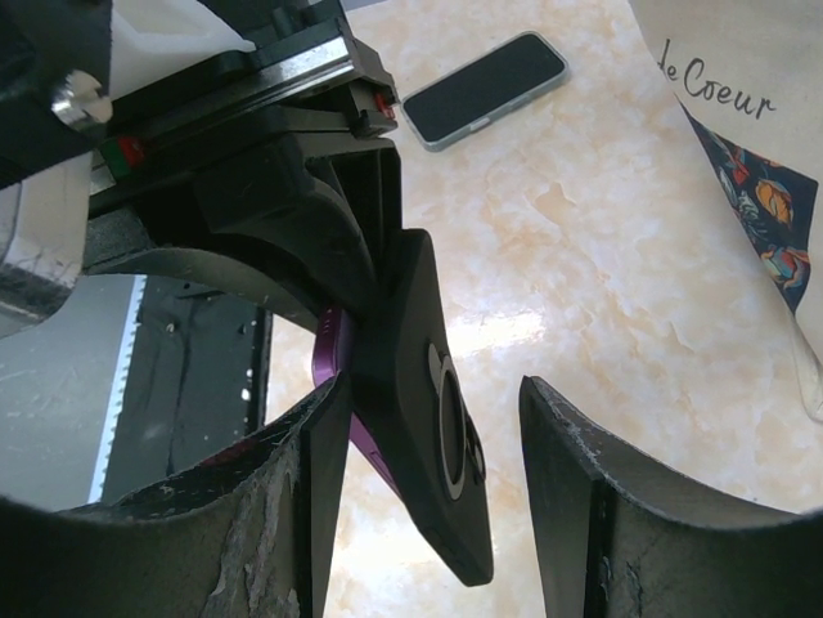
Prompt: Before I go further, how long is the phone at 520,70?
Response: 151 mm

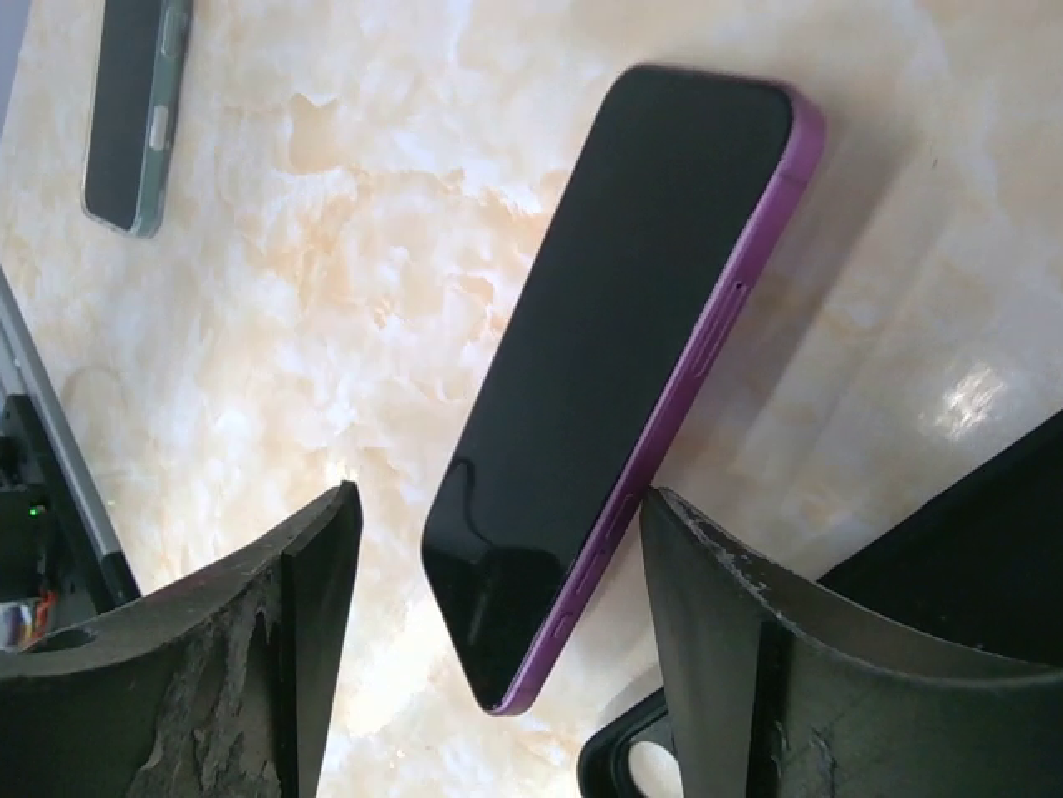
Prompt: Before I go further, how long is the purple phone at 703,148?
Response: 147 mm

